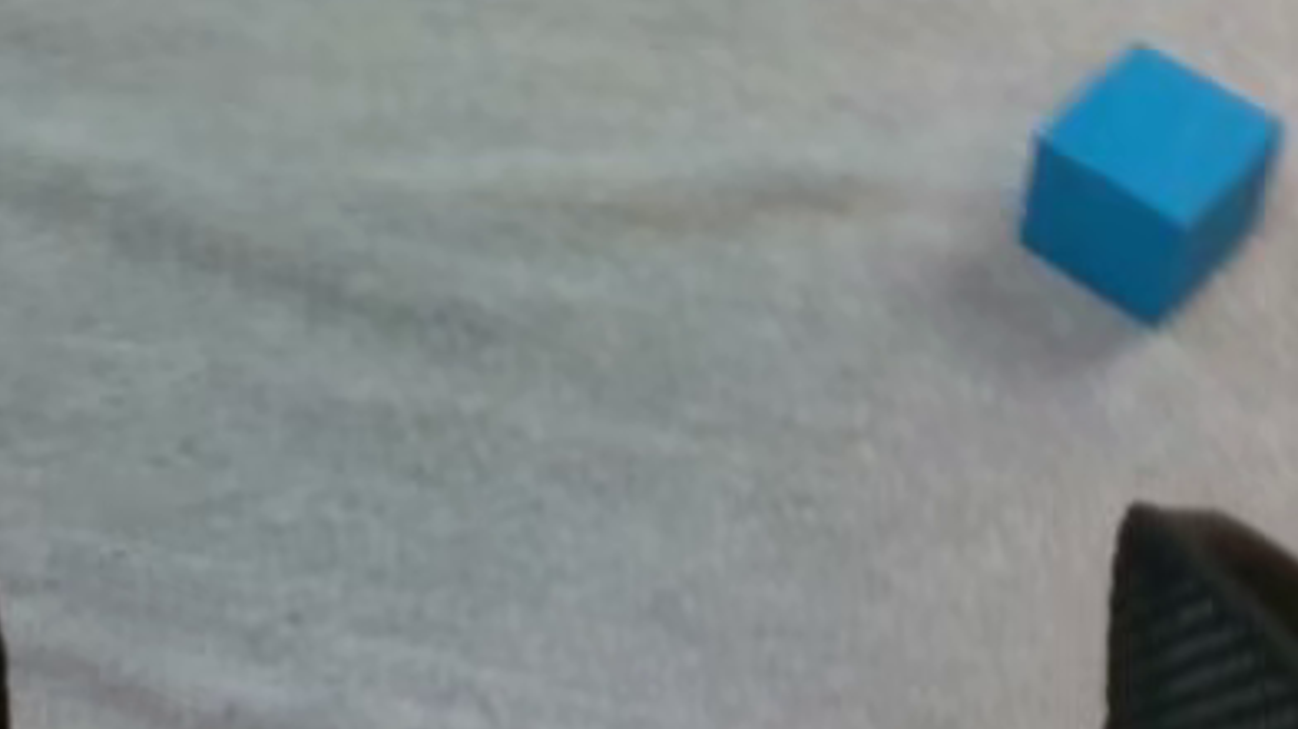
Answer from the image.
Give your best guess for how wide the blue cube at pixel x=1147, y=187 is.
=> Approximately 0.05 metres
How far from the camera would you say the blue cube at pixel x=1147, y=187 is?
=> Approximately 0.44 metres
